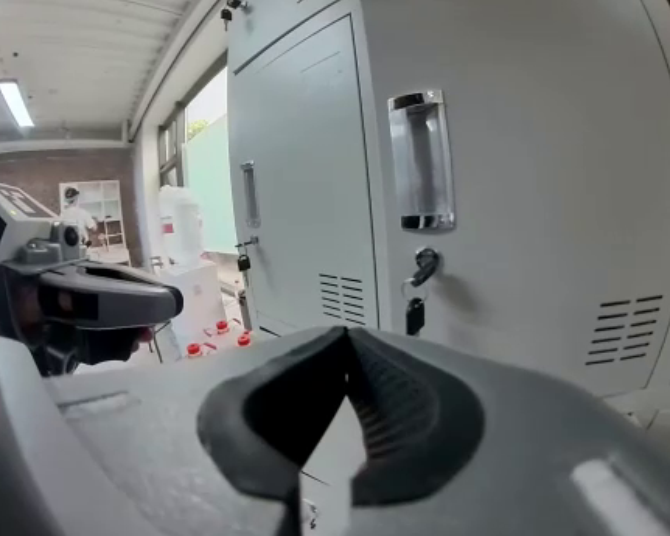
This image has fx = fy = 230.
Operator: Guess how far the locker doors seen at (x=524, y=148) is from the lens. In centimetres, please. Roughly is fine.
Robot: 12 centimetres
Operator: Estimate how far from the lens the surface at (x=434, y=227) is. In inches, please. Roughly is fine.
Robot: 7 inches
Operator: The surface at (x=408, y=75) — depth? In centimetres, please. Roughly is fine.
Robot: 14 centimetres
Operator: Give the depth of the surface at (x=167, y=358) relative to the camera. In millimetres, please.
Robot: 1859 millimetres
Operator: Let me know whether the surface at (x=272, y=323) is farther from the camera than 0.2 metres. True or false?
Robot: true
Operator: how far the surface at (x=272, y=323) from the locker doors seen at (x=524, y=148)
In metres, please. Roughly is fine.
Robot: 0.43 metres
